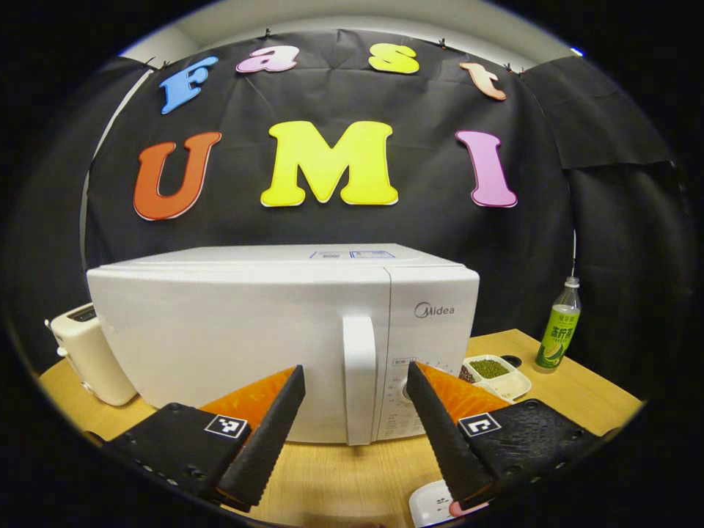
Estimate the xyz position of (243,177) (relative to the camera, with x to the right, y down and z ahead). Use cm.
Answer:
(-27.8, -25.3, 51.8)

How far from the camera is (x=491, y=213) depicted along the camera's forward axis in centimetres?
56.5

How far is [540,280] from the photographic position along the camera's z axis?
57.7cm

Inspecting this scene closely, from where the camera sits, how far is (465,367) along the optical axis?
0.345 meters

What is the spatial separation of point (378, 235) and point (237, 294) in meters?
0.449

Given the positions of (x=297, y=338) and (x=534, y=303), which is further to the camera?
(x=534, y=303)

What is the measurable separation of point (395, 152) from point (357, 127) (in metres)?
0.135

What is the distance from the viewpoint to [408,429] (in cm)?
18.2

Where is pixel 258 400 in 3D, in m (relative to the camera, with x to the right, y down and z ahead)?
(-0.048, 0.079, 0.094)

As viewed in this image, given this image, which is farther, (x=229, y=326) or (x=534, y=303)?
(x=534, y=303)

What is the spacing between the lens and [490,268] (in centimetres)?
57.4

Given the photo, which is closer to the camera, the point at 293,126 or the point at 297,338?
the point at 297,338

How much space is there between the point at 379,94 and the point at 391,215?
0.454 meters

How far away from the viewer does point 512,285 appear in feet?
1.895

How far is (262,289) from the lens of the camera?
0.146m

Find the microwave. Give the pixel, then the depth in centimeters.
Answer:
(242, 337), 15.0 centimeters

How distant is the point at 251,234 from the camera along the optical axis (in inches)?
20.91

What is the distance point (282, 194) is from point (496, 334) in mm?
669
